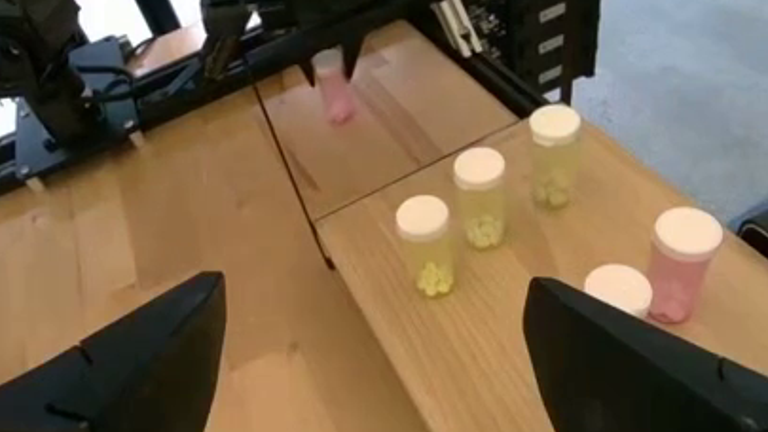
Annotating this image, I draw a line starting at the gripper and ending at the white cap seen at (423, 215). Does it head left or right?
right
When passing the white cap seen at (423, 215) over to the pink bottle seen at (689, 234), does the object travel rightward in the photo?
yes
